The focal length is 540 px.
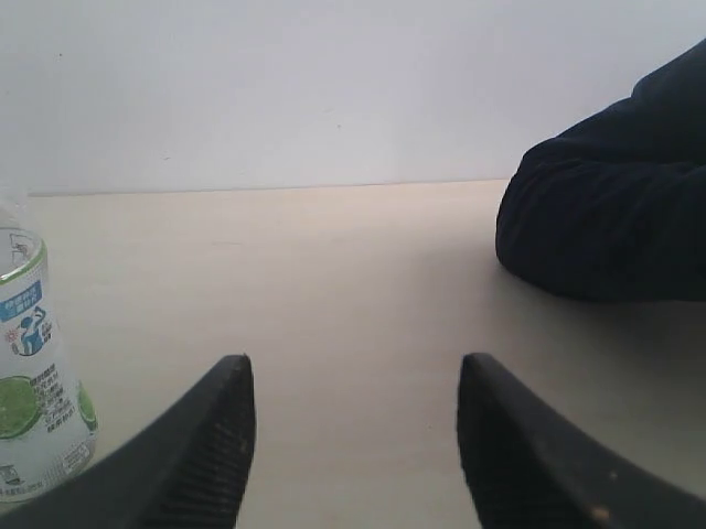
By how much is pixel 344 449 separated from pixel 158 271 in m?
0.272

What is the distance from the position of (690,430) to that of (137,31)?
62.0 centimetres

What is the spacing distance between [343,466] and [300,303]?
0.569 ft

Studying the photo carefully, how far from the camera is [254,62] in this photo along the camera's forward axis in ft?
2.054

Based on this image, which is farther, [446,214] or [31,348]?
[446,214]

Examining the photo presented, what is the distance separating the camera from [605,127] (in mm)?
496

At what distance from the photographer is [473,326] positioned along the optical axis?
0.464 m

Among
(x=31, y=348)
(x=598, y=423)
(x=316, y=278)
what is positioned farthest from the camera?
(x=316, y=278)

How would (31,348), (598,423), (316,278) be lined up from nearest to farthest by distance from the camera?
(31,348) → (598,423) → (316,278)

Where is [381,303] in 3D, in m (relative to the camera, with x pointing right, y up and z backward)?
(0.027, -0.056, -0.488)

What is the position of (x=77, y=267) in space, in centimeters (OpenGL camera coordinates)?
(-26.1, -2.4, -52.3)

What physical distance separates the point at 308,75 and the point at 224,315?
32.2cm

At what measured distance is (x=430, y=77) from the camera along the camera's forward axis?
66.7cm

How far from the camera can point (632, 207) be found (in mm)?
407

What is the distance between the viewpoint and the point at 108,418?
0.367 metres

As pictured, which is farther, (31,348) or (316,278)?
(316,278)

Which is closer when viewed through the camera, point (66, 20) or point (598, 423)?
point (598, 423)

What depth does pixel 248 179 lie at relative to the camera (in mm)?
703

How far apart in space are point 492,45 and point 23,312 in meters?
0.576

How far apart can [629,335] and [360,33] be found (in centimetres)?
42.2

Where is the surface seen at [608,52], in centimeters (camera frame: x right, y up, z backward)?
(31.7, 23.4, -67.7)

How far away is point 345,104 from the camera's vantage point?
67.1cm

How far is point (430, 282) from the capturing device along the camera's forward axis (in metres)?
0.521
